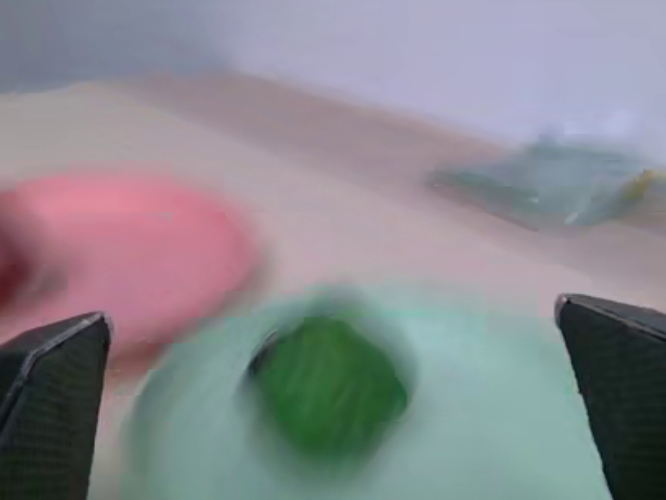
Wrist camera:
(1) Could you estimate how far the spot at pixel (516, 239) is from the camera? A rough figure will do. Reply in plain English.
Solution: In this image, the depth of the spot at pixel (516, 239) is roughly 0.43 m.
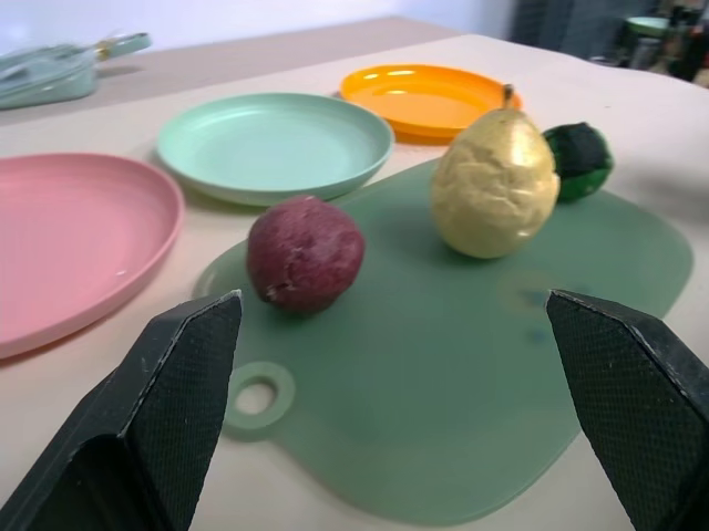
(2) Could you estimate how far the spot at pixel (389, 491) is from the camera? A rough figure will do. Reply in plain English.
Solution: In this image, the depth of the spot at pixel (389, 491) is roughly 0.17 m.
